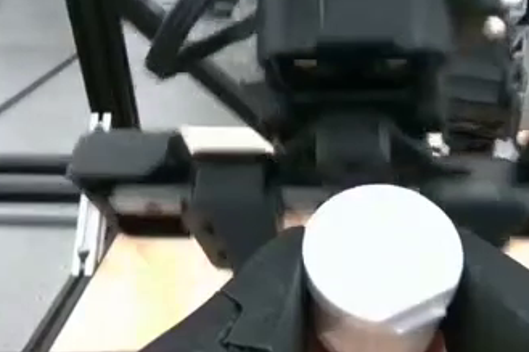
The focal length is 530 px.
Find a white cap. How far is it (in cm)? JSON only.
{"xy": [383, 246], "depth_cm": 8.6}
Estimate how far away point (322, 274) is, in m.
0.082
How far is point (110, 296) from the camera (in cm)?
39.2
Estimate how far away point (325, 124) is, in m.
0.149
